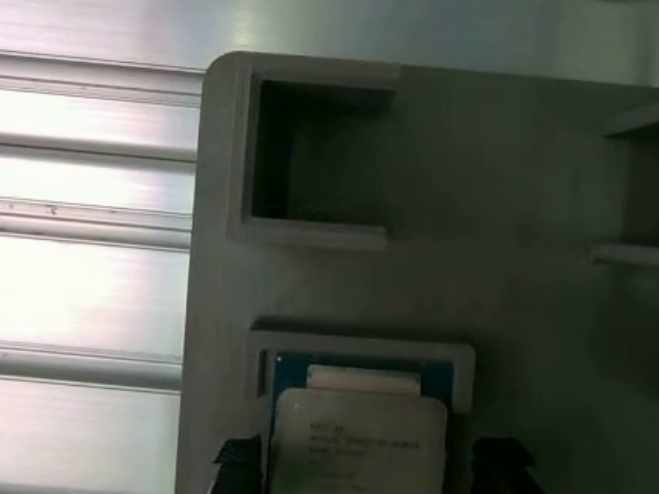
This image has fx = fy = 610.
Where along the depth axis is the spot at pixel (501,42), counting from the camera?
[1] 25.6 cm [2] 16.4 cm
2
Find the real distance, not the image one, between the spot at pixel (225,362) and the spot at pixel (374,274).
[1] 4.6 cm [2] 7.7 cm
1
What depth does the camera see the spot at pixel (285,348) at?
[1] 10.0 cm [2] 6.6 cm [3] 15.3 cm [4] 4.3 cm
3
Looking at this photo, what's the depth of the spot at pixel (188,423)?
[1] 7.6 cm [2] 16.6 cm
2
